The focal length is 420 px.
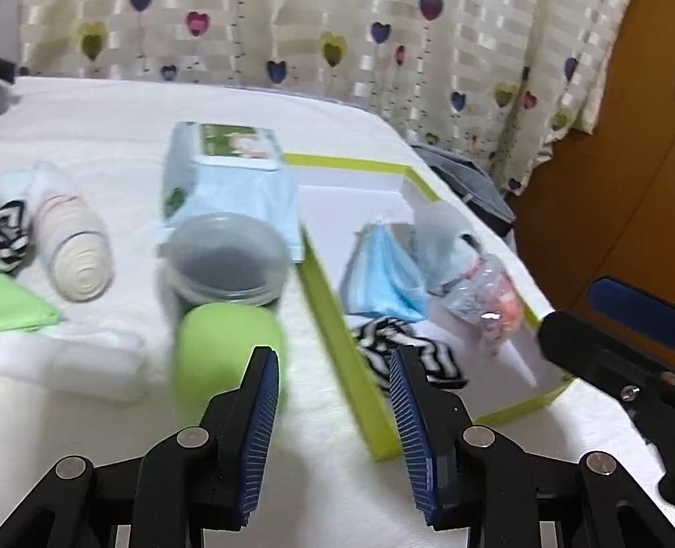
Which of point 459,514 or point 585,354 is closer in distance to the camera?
point 459,514

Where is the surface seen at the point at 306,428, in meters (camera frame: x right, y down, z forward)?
(-0.017, 0.085, 0.216)

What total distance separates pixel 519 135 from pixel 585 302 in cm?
48.0

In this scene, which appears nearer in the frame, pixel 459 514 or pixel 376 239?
pixel 459 514

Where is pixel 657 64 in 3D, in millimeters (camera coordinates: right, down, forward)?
(773, -485, 676)

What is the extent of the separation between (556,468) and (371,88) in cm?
86.3

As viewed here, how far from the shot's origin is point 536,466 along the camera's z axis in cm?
7.2

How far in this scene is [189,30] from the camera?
2.063 ft

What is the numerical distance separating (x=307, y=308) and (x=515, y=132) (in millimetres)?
949

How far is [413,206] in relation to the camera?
42.4cm

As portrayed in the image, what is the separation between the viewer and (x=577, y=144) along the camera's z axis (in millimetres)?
945

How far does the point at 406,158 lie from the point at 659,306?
43.5 centimetres

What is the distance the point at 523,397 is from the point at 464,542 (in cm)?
12.1

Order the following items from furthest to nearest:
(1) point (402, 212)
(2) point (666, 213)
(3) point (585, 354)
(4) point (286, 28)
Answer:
1. (2) point (666, 213)
2. (4) point (286, 28)
3. (1) point (402, 212)
4. (3) point (585, 354)

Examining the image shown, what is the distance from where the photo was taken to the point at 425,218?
1.079 feet

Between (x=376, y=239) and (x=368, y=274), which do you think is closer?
(x=368, y=274)

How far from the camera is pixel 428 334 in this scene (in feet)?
0.956

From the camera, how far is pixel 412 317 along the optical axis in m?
0.281

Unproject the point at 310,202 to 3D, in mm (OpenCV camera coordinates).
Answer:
(-25, -67, 382)

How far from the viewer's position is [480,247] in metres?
0.307

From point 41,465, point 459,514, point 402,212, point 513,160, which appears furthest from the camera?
point 513,160

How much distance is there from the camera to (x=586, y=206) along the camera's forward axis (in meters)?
0.938
